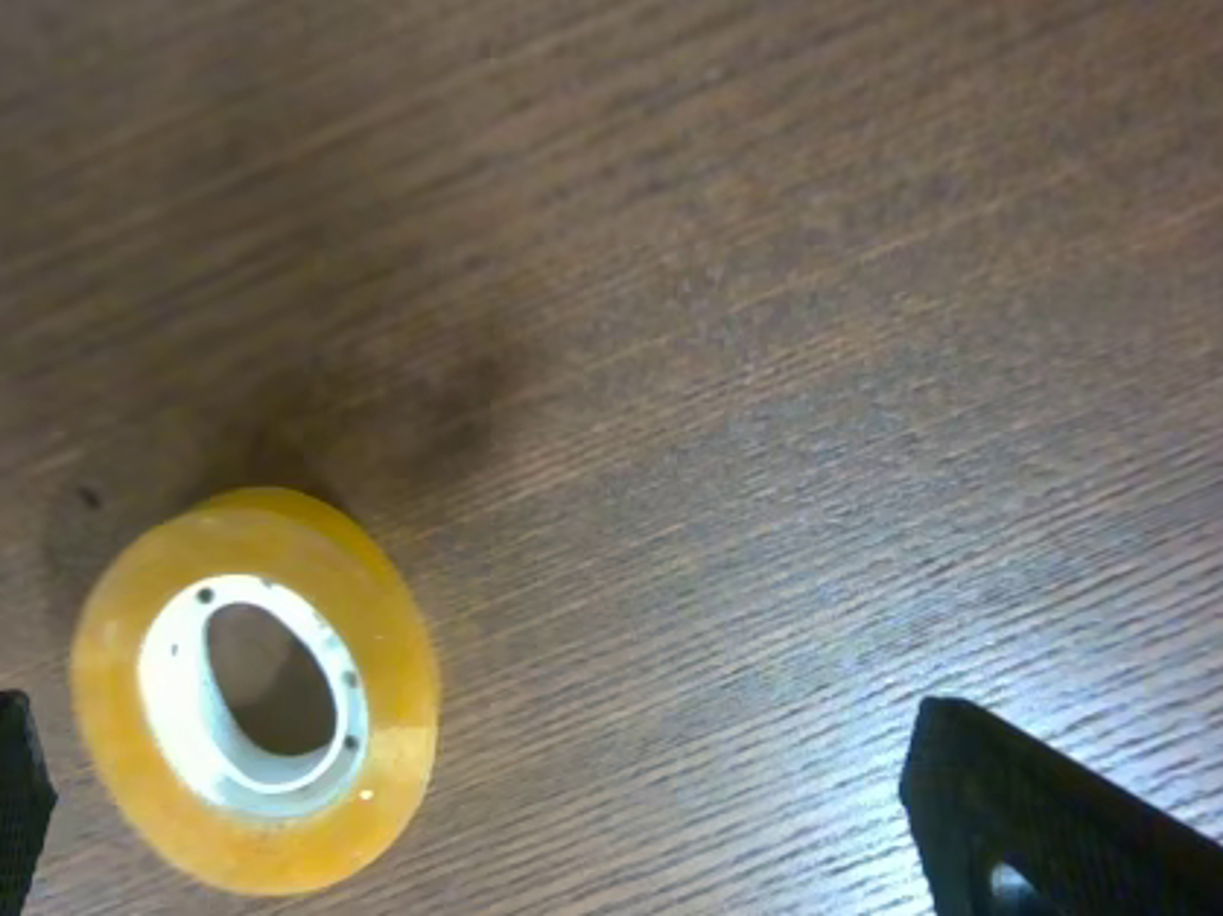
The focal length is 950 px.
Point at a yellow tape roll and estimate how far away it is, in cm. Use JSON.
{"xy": [267, 821], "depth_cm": 14.0}
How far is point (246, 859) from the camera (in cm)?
14.0
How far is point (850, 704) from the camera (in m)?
0.16
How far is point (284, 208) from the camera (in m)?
0.15
